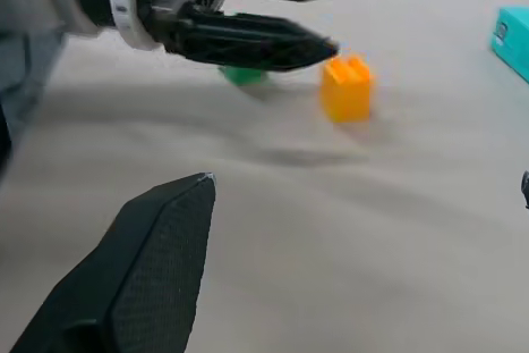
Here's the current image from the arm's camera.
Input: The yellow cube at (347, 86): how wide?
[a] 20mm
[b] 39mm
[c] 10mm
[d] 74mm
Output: b
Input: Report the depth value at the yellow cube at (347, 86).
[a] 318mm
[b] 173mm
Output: a
